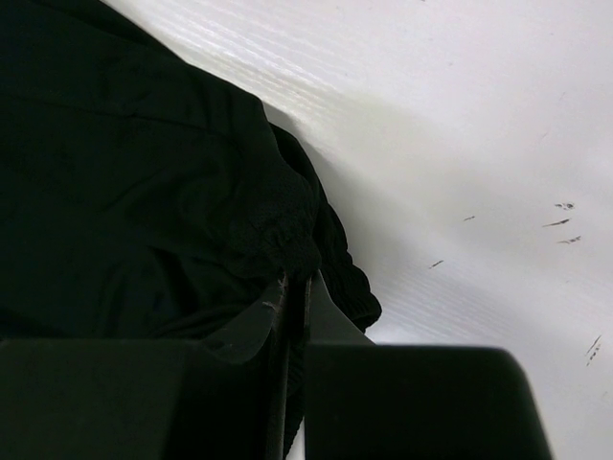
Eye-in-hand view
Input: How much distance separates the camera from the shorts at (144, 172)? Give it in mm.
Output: 252 mm
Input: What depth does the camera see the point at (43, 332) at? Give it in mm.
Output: 285 mm
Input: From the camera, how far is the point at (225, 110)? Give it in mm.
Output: 239 mm
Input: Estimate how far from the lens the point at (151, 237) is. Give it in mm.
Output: 258 mm
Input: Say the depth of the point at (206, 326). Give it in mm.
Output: 264 mm
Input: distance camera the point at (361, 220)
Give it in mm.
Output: 249 mm
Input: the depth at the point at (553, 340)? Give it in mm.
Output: 248 mm
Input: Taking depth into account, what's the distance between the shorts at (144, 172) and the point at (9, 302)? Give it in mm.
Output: 150 mm
